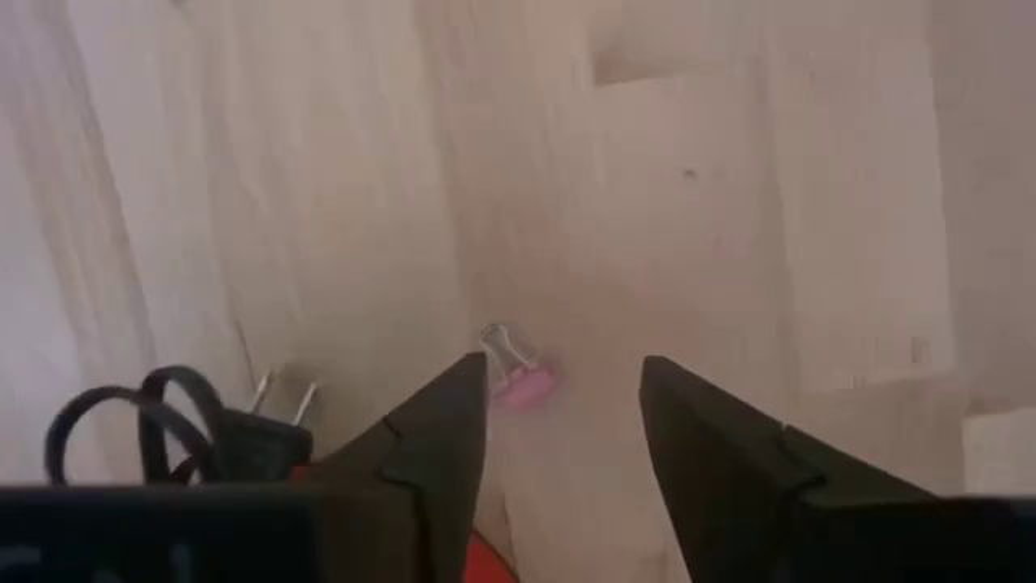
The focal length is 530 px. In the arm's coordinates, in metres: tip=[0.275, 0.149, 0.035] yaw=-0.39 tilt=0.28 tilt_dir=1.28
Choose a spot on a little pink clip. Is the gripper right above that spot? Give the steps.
Little pink clip: at (522, 382)
Spot straight below the gripper: (558, 341)
Offset right in the picture: about -0.010 m
Offset up in the picture: about -0.013 m
Picture right, in the arm's axes = (cos(yaw), sin(yaw)) = (cos(-0.39), sin(-0.39)) = (0.925, -0.380)
Picture up, in the arm's axes = (-sin(yaw), cos(yaw)) = (0.380, 0.925)
Move = offset right * picture right + offset up * picture up = -0.010 * (0.925, -0.380) + (-0.013) * (0.380, 0.925) = (-0.014, -0.008) m
New position = tip + move = (0.275, 0.149) + (-0.014, -0.008) = (0.261, 0.141) m
Distance to move = sqrt((-0.014)^2 + (-0.008)^2) = 0.016 m
Lined up (within 0.02 m)? 0.016 < 0.02, so yes
